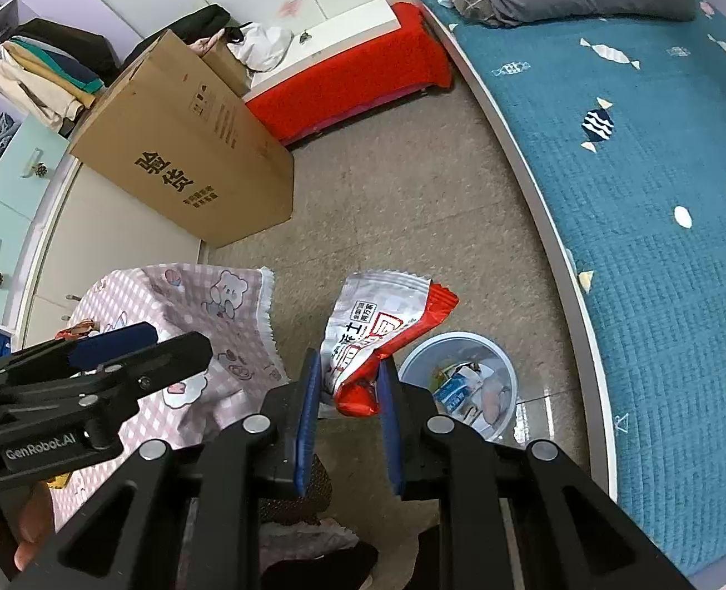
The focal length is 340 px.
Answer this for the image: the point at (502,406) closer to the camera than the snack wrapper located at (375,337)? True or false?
false
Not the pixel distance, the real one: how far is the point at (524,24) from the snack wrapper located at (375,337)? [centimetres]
around 99.1 centimetres
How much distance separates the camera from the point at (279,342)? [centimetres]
around 113.5 centimetres
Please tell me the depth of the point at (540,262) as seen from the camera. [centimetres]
around 86.8 centimetres
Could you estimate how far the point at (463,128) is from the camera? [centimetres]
around 111.9 centimetres
